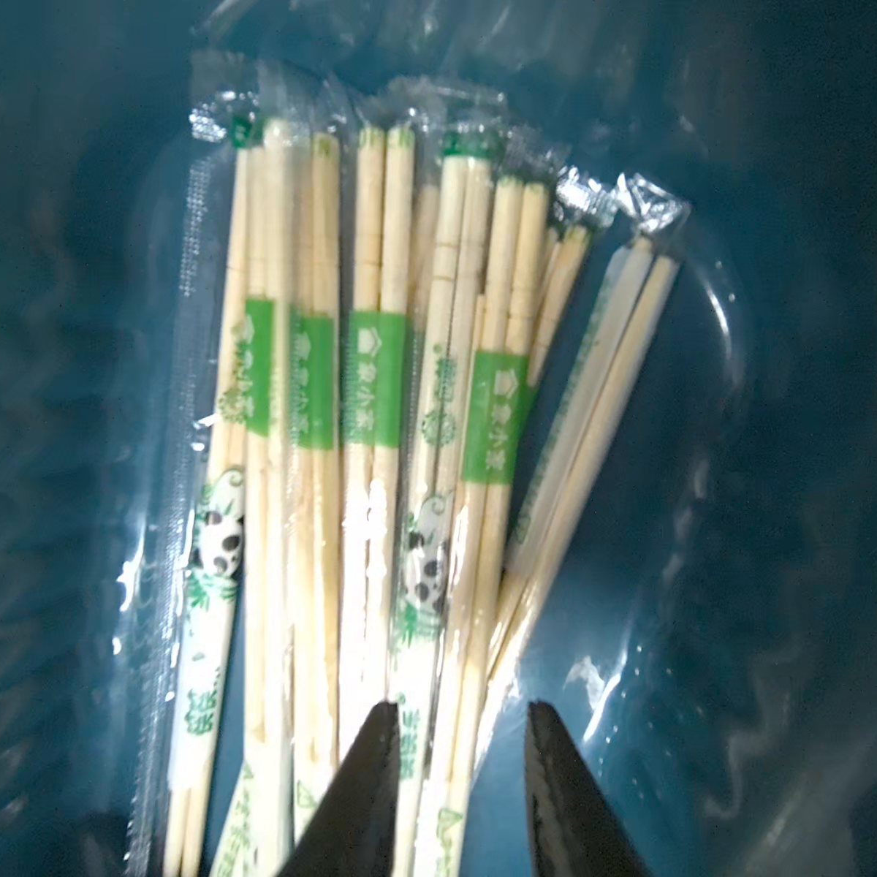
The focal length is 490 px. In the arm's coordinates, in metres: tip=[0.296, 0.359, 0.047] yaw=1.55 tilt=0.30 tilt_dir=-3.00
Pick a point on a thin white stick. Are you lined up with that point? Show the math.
Thin white stick: pixel (535, 586)
Where the gripper would land: (469, 650)
Offset right in the image ≈ 0.016 m
Offset up in the image ≈ 0.012 m
Image right, in the arm's axes = (cos(yaw), sin(yaw)) = (cos(1.55), sin(1.55)) = (0.021, 1.000)
Image up, in the arm's axes = (-sin(yaw), cos(yaw)) = (-1.000, 0.021)
Move = offset right × image right + offset up × image up = 0.016 × (0.021, 1.000) + 0.012 × (-1.000, 0.021) = (-0.012, 0.016) m
Target = tip + move = (0.296, 0.359) + (-0.012, 0.016) = (0.284, 0.375) m
Length of the move = √((-0.012)² + 0.016²) = 0.02000 m
Lined up (within 0.02 m)? 0.02000 ≥ 0.02, so no
